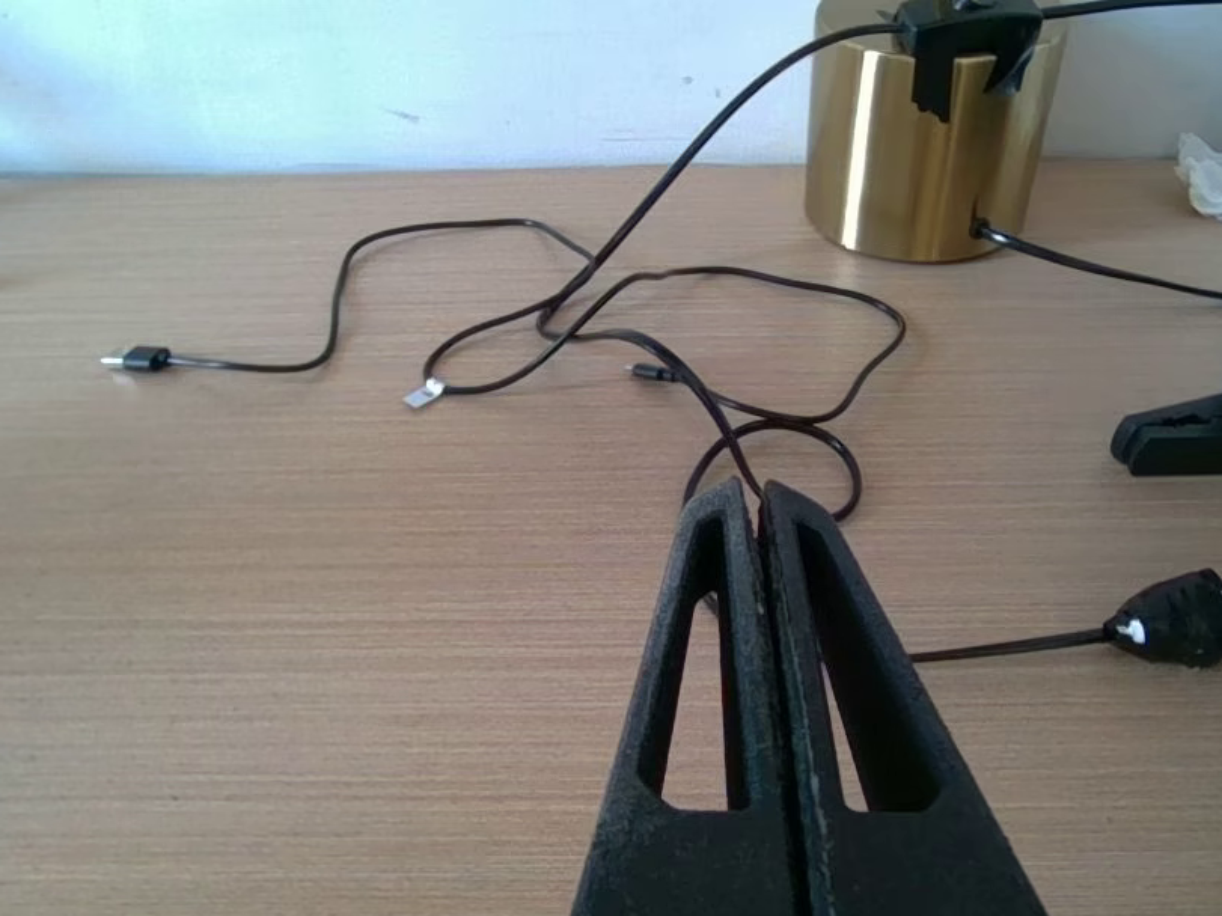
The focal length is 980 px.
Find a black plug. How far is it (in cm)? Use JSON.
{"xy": [1186, 622], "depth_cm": 34.4}
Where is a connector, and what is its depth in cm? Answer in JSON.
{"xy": [142, 359], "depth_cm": 46.5}
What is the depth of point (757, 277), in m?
0.51
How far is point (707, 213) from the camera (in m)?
0.56
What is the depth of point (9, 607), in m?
0.37
